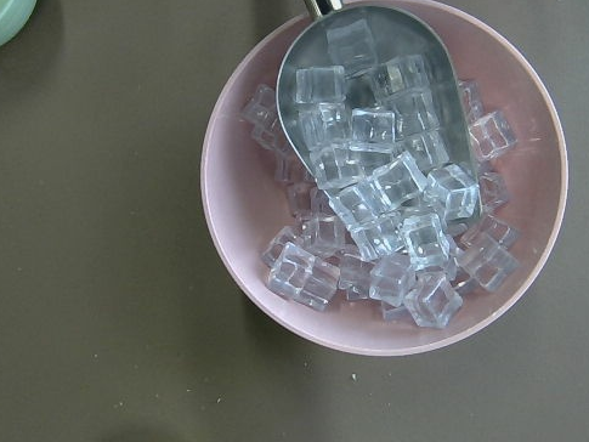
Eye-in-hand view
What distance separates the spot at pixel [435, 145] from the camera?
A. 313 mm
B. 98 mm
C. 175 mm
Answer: A
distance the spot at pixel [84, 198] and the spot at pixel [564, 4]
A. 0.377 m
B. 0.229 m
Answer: A
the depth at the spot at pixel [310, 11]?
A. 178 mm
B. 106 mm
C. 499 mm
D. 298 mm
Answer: D
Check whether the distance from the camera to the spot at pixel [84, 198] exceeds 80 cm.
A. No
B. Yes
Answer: A
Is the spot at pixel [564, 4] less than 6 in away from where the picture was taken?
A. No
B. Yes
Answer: A
